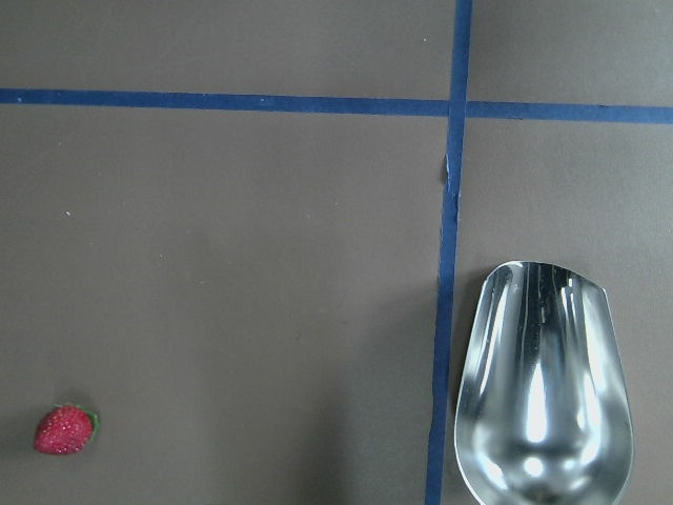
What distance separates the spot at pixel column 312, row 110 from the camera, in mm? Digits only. 309
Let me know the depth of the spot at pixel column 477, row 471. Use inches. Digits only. 11
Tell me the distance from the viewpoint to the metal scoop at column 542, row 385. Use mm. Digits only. 290
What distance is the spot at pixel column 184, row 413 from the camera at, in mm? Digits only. 324
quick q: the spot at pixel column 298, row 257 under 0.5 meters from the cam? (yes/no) yes
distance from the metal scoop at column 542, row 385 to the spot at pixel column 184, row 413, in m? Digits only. 0.23
